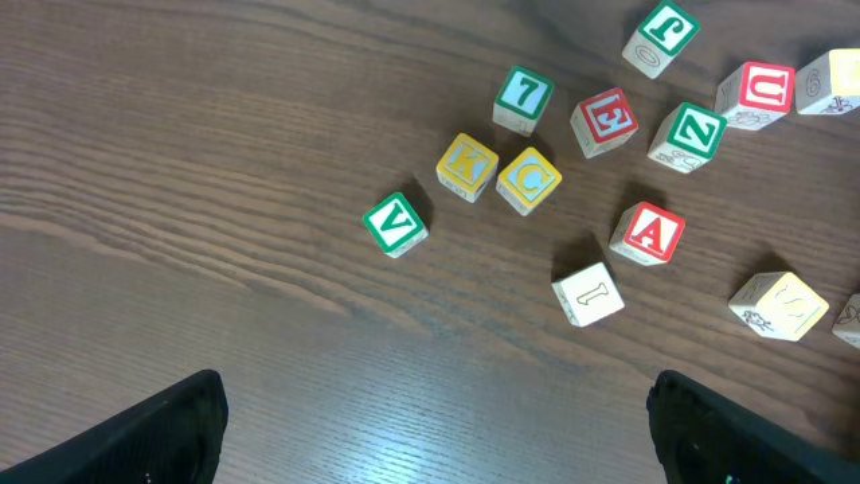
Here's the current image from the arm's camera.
Prompt: How far ahead of your fingertips is the wooden cube at x=605, y=123, counting only the way the gripper faces, in centimeters?
Response: approximately 20.8 centimetres

Prompt: How far ahead of your fingertips is the yellow cube at x=466, y=166, counting only the way the gripper faces, in centimeters?
Response: approximately 19.9 centimetres

Prompt: Is the pointing axis of your fingers within 0.9 centimetres of the yellow cube at x=466, y=166? Reply YES or NO.
Response: NO

